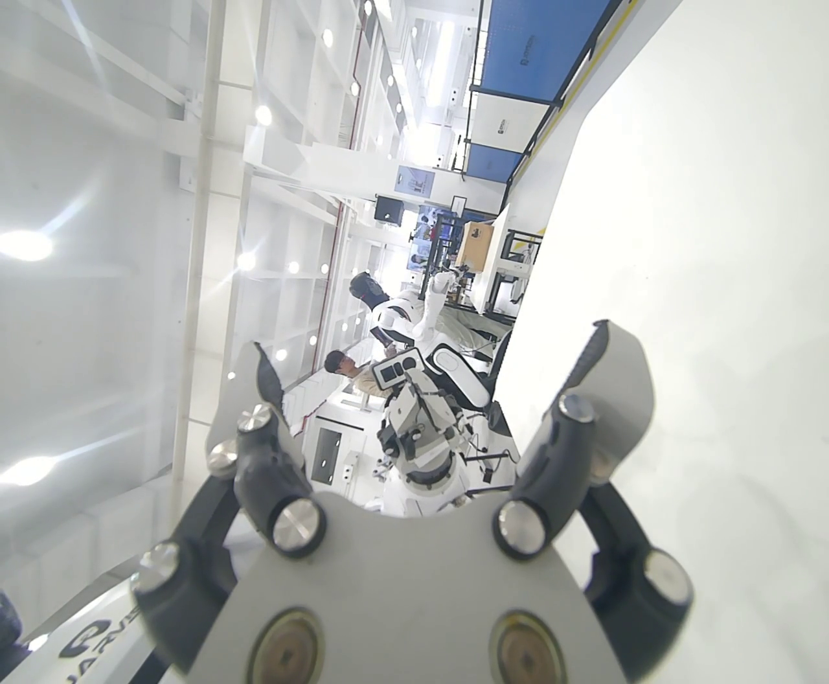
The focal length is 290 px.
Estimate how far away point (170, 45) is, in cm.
237.6
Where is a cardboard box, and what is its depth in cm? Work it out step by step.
Position in the image: (476, 241)
Edges: (468, 268), (480, 222)
Size in the image = √((480 - 468)² + (268 - 222)²) = 48 px
Physical size ≈ 26.8 cm
Depth = focal length · physical size / size in the image = 290 · 26.8 / 48 = 161.9 cm
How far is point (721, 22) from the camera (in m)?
0.239
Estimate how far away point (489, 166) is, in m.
4.467
